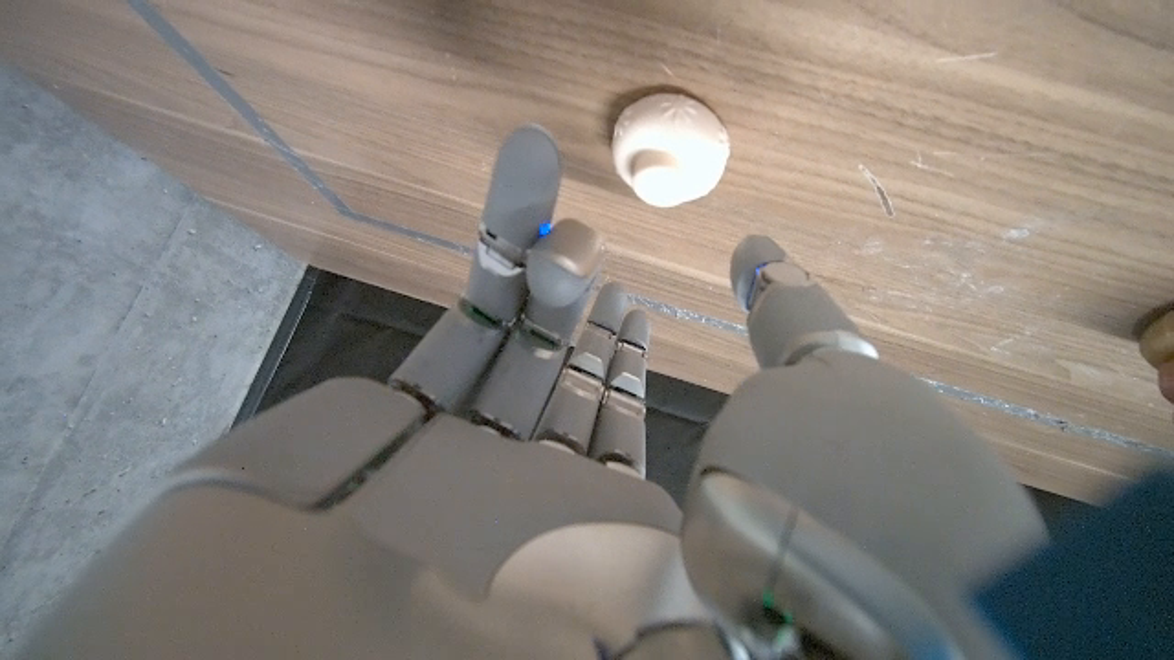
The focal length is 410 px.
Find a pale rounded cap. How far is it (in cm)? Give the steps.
Location: (670, 140)
Endpoints: (613, 150), (729, 150)
Size in the image = 729 - 613 = 116 px
Real size ≈ 4.7 cm
Distance = focal length × real size / size in the image = 410 × 4.7 / 116 = 16.6 cm
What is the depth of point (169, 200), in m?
0.435
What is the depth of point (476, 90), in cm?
19.0
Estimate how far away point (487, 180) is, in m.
0.258
